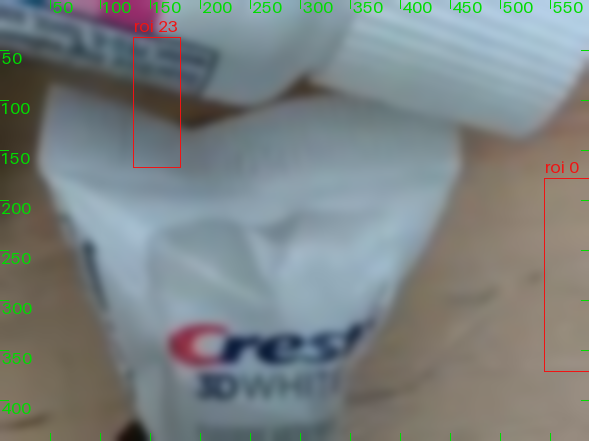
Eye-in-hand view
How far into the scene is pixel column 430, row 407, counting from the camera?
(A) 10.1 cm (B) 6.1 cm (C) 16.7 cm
(A)
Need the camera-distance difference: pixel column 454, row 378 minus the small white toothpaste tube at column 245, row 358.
2.4 cm
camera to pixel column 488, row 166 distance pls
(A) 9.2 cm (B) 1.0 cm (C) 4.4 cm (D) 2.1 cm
(A)
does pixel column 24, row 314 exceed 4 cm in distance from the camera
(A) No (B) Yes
(B)
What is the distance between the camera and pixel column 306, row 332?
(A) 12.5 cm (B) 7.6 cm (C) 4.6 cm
(B)
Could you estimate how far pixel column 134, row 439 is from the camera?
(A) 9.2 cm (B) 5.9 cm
(A)
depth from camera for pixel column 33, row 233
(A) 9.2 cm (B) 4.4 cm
(A)
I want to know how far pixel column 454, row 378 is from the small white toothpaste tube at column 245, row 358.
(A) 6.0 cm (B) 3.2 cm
(B)
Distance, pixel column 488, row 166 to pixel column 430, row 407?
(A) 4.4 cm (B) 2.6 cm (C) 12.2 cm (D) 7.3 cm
(B)
